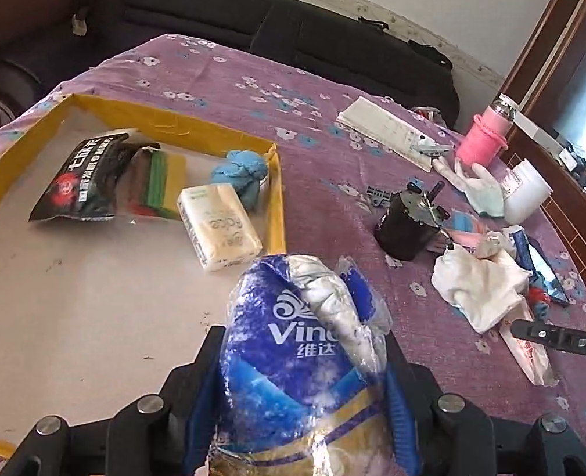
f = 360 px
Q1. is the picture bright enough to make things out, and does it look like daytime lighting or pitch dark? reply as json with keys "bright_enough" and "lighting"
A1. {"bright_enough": true, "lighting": "daytime"}

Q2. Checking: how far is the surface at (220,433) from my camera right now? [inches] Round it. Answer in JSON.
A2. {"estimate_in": 3}

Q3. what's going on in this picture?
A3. a gripper is holding a shiny blue and gold plastic pack over a table with a patterned purple cloth, next to a yellow-edged tray with a few packaged items in it and some clutter off to the right.

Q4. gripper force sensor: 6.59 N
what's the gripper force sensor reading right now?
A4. 6.59 N

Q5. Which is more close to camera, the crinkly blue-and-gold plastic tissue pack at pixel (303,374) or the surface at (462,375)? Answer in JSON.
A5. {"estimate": "crinkly blue-and-gold plastic tissue pack at pixel (303,374)"}

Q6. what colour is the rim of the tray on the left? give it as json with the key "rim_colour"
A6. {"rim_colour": "yellow"}

